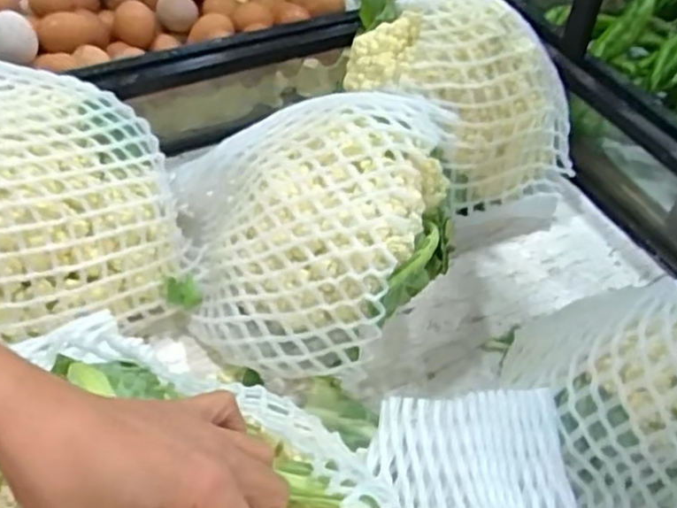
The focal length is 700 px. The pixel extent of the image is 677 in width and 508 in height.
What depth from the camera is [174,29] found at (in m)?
0.794

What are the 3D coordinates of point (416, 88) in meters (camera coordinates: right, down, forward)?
(0.064, -0.136, 0.567)

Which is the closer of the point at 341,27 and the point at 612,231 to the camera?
the point at 612,231

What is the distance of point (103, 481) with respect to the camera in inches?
10.10

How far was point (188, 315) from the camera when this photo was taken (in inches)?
22.60

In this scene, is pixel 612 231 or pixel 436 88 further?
pixel 612 231

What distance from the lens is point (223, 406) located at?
1.105 ft

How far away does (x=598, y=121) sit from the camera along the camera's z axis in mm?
684

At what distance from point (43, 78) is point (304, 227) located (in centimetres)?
24.8

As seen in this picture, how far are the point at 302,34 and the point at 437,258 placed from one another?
1.054 ft

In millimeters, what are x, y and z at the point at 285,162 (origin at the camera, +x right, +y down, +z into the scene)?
(-40, -69, 528)

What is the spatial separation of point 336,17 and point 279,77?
102 mm

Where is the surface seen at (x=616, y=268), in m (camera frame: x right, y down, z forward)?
(0.246, 0.013, 0.607)

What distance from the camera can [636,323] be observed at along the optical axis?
1.257 feet

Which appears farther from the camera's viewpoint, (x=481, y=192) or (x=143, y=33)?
(x=143, y=33)

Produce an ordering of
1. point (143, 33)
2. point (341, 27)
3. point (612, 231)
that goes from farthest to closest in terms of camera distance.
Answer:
1. point (143, 33)
2. point (341, 27)
3. point (612, 231)

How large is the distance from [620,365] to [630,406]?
0.074 feet

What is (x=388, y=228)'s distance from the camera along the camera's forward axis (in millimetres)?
475

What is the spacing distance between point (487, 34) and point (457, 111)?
2.70 inches

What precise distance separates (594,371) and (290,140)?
11.02 inches

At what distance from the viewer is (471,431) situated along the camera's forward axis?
43.5 cm

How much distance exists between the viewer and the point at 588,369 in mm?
397

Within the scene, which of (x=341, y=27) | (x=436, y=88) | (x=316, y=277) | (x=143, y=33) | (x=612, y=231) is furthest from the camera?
(x=143, y=33)
